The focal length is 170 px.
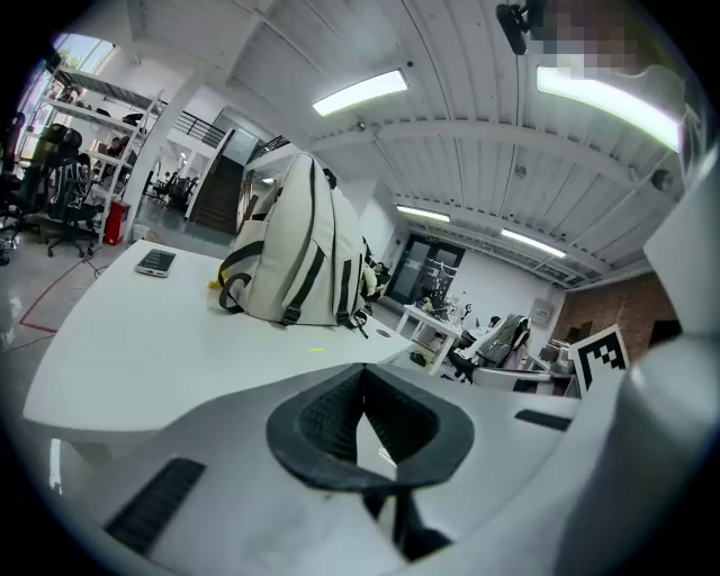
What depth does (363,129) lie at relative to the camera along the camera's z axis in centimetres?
165.2

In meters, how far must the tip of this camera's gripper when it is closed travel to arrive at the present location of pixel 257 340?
0.23

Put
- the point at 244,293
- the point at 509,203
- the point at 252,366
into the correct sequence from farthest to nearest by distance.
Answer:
the point at 509,203
the point at 244,293
the point at 252,366

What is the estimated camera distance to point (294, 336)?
1.035 feet

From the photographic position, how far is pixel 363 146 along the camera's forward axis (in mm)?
2442

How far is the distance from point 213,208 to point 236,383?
17.134ft

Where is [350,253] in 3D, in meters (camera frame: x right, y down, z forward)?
(-0.027, -0.077, 0.425)

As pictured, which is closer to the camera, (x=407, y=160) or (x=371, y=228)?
(x=407, y=160)

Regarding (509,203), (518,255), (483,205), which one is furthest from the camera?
(518,255)

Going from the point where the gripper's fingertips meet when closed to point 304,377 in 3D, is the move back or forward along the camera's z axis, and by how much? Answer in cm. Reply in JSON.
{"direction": "back", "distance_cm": 2.6}

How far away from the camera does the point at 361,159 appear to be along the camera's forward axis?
2.83m

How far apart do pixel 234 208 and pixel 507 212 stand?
20.919ft

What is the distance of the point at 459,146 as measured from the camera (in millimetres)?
1645

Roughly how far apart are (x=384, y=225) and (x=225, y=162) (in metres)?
5.08

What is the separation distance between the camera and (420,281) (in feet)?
15.81

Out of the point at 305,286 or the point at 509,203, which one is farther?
the point at 509,203

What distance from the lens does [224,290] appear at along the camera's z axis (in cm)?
24.3

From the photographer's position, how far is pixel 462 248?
427.9 centimetres

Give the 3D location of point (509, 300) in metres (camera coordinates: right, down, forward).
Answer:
(3.753, 0.435, 3.492)

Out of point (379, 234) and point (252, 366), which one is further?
point (379, 234)

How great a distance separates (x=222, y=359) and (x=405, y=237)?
17.697 ft

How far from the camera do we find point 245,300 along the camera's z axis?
290 mm

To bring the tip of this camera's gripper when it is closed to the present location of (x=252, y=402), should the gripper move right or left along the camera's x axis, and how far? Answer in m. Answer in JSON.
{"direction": "left", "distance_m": 0.054}

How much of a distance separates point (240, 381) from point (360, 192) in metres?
3.97

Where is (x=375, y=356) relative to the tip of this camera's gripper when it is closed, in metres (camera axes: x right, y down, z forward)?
(0.026, 0.120, 0.277)

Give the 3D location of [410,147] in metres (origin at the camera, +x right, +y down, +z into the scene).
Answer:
(0.735, -2.040, 2.089)

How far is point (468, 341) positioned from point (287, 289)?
2315 millimetres
